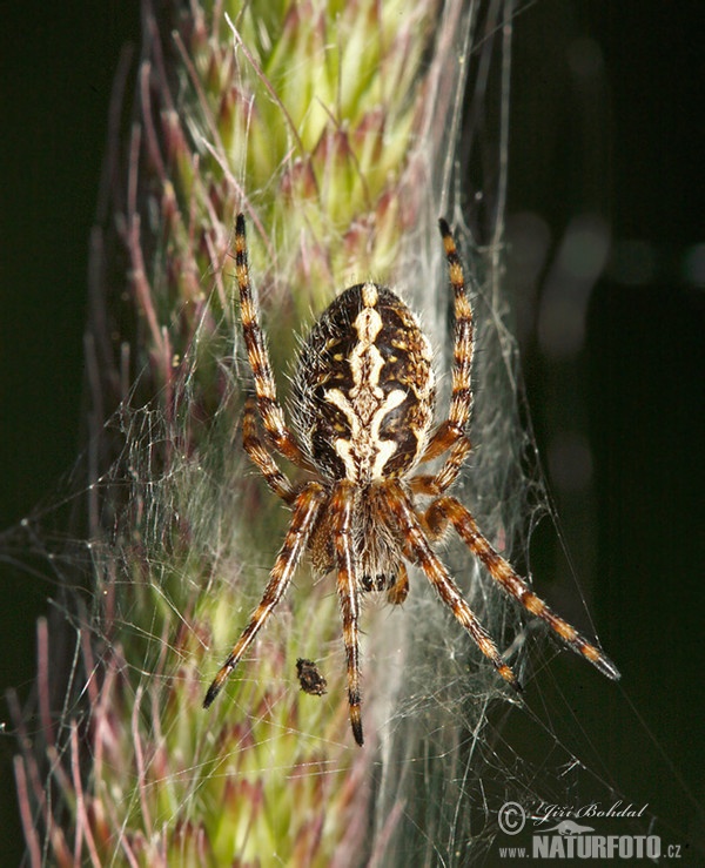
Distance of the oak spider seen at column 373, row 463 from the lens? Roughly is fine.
Approximately 0.06 meters.
